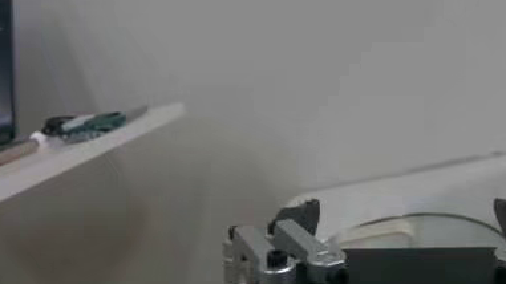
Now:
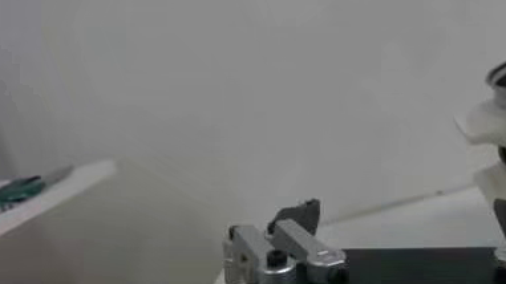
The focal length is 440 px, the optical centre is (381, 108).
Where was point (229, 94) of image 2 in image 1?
[293, 45]
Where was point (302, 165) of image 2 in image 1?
[361, 118]
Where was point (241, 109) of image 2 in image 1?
[304, 60]
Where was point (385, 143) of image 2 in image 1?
[446, 101]
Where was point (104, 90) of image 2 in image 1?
[177, 37]
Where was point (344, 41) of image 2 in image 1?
out of view
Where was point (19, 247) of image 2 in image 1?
[103, 180]
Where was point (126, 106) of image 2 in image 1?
[197, 53]
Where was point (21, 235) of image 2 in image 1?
[105, 169]
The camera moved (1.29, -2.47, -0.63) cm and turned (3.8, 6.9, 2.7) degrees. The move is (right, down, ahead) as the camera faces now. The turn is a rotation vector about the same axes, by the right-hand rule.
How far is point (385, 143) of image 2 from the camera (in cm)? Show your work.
Same point in image 1: (446, 101)
Lens distortion: small
Without the rotation = (446, 101) rotated by (-3.8, -6.9, -2.7) degrees = (393, 128)
Parallax in y = 128 - 143 = -15 px
Pixels from centre = 128 - 108 = 20 px
Depth = (focal length * move down - pixels from centre * move ahead) / parallax = (440 * (-2.47) - 20 * (-0.63)) / (-15) = (-1086.8 - (-12.6)) / (-15) = -1074.2 / (-15) = 71.6 cm
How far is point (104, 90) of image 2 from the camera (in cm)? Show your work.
Same point in image 1: (177, 37)
Lens distortion: small
Without the rotation = (177, 37) rotated by (-3.8, -6.9, -2.7) degrees = (108, 74)
Parallax in y = 74 - 90 = -16 px
Pixels from centre = 74 - 108 = -34 px
Depth = (focal length * move down - pixels from centre * move ahead) / parallax = (440 * (-2.47) - (-34) * (-0.63)) / (-16) = (-1086.8 - 21.42) / (-16) = -1108.22 / (-16) = 69.3 cm
